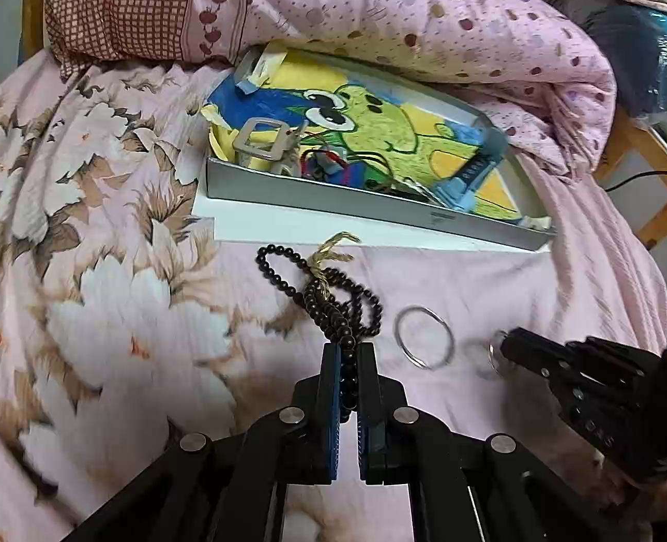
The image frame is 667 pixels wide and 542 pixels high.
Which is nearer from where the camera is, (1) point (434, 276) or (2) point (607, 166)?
(1) point (434, 276)

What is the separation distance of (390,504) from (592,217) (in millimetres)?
515

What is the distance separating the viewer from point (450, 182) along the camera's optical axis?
26.2 cm

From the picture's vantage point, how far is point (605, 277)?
308 mm

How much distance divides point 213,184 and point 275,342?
0.388ft

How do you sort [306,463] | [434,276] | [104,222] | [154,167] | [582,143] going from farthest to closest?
[582,143] > [434,276] > [154,167] > [104,222] > [306,463]

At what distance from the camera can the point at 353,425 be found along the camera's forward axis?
15.2 centimetres

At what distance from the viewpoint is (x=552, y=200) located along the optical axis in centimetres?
36.1

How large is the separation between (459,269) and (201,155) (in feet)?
0.771

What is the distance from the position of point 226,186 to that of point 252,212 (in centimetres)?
2.7

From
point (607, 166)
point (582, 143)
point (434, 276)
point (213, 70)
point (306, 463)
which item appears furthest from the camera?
point (607, 166)

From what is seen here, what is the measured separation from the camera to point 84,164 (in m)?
0.186

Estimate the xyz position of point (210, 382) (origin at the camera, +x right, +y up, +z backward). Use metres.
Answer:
(-0.063, -0.057, -0.146)

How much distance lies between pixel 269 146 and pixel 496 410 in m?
0.251

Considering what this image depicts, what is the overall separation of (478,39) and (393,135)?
0.174 m

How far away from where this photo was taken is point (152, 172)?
19.2 cm

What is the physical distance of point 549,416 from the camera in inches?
7.45

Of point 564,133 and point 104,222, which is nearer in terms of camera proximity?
point 104,222

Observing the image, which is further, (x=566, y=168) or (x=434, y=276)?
(x=566, y=168)

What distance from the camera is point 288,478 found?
0.062m

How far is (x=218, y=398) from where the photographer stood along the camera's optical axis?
14.3 cm

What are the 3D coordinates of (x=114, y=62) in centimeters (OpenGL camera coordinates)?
(-29.3, 27.4, -27.6)

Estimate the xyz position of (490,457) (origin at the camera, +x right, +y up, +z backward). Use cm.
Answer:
(3.5, -4.2, -5.6)
